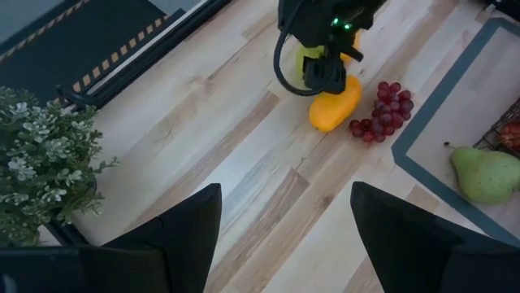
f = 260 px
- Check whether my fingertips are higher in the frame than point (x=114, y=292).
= yes
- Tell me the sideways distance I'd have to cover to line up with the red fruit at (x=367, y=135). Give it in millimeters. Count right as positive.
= 159
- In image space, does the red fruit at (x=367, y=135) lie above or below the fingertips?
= above
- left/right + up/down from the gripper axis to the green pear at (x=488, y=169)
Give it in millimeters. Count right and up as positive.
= (308, -97)
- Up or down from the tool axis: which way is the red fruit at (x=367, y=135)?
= down
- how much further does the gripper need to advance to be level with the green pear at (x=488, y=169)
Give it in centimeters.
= 24.0
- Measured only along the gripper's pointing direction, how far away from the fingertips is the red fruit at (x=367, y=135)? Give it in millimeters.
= 312
